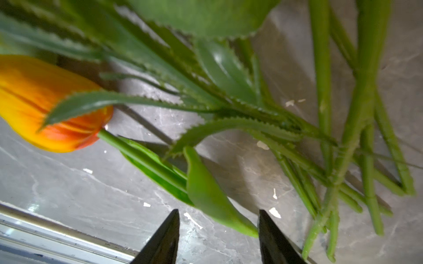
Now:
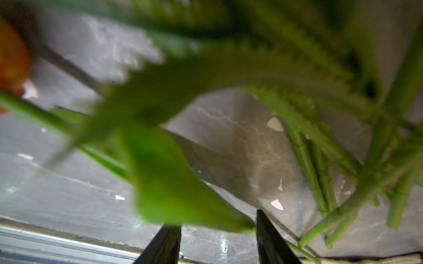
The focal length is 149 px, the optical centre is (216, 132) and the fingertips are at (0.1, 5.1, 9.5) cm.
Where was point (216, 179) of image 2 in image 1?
[222, 188]
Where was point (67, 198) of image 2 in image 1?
[107, 205]
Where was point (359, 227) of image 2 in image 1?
[357, 239]
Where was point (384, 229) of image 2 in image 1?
[383, 241]
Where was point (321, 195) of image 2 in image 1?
[309, 202]
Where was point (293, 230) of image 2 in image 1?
[294, 241]
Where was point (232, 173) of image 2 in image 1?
[234, 183]
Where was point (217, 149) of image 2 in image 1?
[222, 163]
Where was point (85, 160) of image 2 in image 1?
[127, 172]
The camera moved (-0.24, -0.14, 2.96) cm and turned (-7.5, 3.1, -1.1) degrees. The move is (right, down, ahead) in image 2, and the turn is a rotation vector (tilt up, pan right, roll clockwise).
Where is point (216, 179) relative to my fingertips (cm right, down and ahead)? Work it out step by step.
In image 1: (222, 188)
Lens distortion: small, but non-square pixels can throw off triangulation
Depth ≈ 9.1 cm
Right of the camera ≈ 0.0 cm
Down from the camera ≈ 2.7 cm
From the fingertips = (right, down, depth) − fingertips = (0.0, 2.7, 9.1) − (0.1, 5.1, 9.5) = (-0.1, -2.4, -0.4) cm
Between the fingers? no
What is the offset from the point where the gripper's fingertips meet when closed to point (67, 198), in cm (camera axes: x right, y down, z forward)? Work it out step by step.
In image 1: (107, 205)
Lens distortion: small
With the camera's turn undone = (107, 205) rotated by (7.5, -3.1, 1.1) degrees = (99, 182)
Parallax in x = 99 − 67 = 32 px
Pixels from centre = 99 − 216 = -117 px
Depth = (focal length × move right − pixels from centre × move ahead) / parallax = (149 × (-0.24) − (-117) × 2.96) / 32 = (-35.76 − (-346.32)) / 32 = 310.56 / 32 = 9.7 cm
Right of the camera ≈ -9.8 cm
Down from the camera ≈ 4.0 cm
From the fingertips = (right, down, depth) − fingertips = (-9.8, 4.0, 9.7) − (0.1, 5.1, 9.5) = (-9.9, -1.1, 0.2) cm
Between the fingers? no
